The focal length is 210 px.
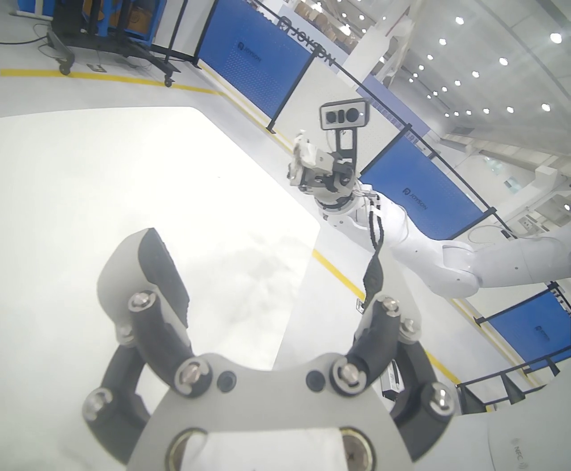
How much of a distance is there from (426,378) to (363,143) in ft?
10.429

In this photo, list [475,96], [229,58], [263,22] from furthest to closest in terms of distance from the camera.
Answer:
[475,96], [229,58], [263,22]

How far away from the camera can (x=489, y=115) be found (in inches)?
177.90

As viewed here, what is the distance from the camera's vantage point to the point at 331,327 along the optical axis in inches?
56.24

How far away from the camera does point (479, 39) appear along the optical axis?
3.265 metres

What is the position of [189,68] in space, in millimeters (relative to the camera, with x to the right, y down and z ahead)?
(-1231, -2337, 2868)

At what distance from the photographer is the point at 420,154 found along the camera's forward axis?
254.8 cm

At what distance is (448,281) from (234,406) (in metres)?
0.540

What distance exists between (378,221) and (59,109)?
6.331ft

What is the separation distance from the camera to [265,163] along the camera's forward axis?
2.425 m

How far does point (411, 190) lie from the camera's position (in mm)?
2756

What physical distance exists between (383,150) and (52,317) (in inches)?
125.72

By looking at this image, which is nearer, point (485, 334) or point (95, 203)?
point (95, 203)

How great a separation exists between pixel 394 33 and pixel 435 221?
4.022 metres

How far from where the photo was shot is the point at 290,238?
593mm

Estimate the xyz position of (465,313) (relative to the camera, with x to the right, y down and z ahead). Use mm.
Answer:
(2969, 1233, 3189)

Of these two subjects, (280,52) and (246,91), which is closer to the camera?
(280,52)

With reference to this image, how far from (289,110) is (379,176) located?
1.545 meters

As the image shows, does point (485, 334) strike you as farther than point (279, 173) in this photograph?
Yes

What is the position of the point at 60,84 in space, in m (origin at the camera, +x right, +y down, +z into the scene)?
(-1.519, -1.055, 1.336)

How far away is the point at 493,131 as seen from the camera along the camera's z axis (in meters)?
4.506

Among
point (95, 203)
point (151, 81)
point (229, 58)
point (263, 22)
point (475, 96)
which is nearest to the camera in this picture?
point (95, 203)

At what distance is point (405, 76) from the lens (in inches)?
197.33
